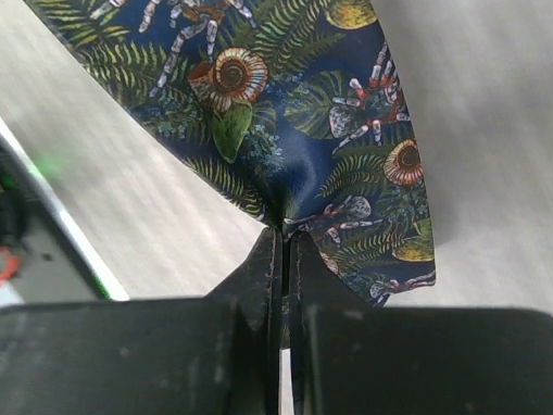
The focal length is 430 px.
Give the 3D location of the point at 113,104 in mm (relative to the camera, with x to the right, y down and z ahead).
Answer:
(-80, -51, 212)

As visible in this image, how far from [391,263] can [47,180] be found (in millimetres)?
205

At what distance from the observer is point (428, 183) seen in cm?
17.0

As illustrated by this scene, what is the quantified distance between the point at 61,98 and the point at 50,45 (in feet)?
0.086

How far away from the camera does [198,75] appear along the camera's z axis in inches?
4.35

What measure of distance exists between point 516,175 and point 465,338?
5.77 inches

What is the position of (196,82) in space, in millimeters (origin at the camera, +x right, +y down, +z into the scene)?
(-21, -33, 111)

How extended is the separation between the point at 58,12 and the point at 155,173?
129 millimetres

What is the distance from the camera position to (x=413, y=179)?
0.468 feet

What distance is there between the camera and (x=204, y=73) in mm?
111

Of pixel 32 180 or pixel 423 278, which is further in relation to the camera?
pixel 32 180

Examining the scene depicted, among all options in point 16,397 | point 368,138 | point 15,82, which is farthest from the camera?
point 15,82

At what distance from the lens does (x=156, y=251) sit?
24.6cm

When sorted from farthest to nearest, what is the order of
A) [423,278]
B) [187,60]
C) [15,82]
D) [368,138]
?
[15,82], [423,278], [368,138], [187,60]

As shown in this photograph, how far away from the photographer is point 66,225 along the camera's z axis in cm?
26.7

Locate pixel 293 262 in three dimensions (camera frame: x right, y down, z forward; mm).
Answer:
(5, 14, 111)

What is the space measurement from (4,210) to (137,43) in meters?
0.197

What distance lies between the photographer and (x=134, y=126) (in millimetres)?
213

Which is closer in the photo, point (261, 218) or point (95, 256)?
point (261, 218)

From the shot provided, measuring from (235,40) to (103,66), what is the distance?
33 mm

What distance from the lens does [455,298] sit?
18.9 cm

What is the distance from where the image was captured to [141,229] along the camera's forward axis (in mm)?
242

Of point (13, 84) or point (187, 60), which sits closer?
point (187, 60)
